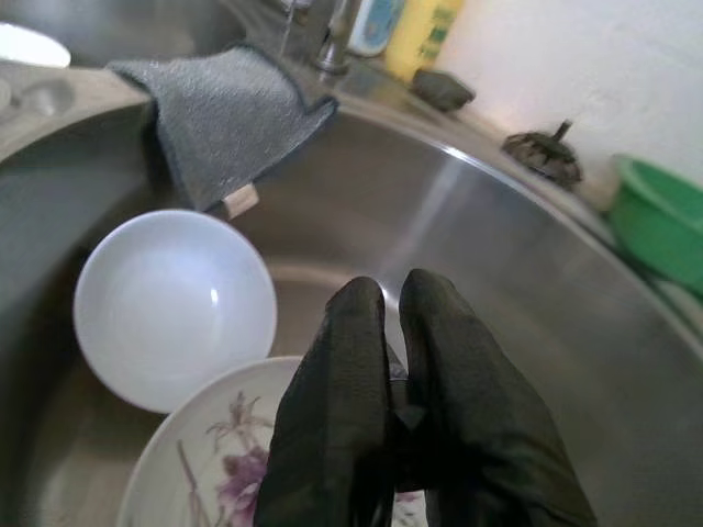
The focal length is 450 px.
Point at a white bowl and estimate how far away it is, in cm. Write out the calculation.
Position in the image: (176, 309)
Endpoints: (83, 354), (258, 253)
Apparent size = √((258 − 83)² + (354 − 253)²) = 202 px
Physical size ≈ 12.6 cm
Depth = focal length × physical size / apparent size = 450 × 12.6 / 202 = 28.1 cm
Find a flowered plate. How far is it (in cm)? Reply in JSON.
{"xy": [209, 472], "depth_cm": 25.1}
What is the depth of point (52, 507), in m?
0.235
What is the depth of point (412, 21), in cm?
40.8
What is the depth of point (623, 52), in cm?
36.1
